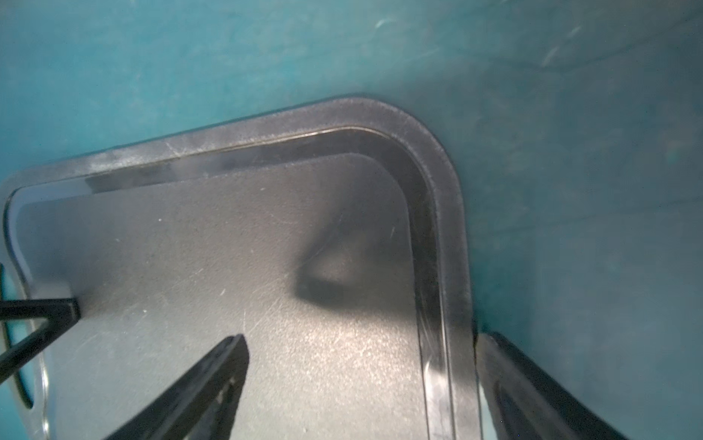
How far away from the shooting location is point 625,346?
8.5 cm

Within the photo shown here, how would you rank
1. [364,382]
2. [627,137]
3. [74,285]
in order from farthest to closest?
[74,285] > [364,382] > [627,137]

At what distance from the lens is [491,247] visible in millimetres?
93

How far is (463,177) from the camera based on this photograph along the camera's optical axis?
0.092m

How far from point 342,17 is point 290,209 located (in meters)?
0.074

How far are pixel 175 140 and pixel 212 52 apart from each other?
0.139ft

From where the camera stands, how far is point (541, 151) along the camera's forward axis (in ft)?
0.279

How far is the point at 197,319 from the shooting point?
0.132m

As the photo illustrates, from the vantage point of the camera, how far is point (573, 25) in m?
0.080

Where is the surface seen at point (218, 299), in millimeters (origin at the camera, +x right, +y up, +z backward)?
(-66, -37, -127)

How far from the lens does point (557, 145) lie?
84 millimetres

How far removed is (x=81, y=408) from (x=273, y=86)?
22.8 centimetres

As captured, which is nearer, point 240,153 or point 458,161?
point 458,161

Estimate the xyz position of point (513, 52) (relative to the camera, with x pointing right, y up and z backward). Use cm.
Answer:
(5.5, 5.3, -8.4)

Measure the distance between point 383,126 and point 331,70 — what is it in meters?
0.030

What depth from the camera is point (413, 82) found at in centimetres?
9.3

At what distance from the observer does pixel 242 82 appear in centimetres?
11.1

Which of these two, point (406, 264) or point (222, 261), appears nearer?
point (406, 264)

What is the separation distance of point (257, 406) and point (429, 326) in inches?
3.80

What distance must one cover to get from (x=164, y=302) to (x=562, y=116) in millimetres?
192

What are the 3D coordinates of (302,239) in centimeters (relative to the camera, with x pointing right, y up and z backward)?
(-2.2, -0.8, -11.2)

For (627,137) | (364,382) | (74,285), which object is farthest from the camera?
(74,285)
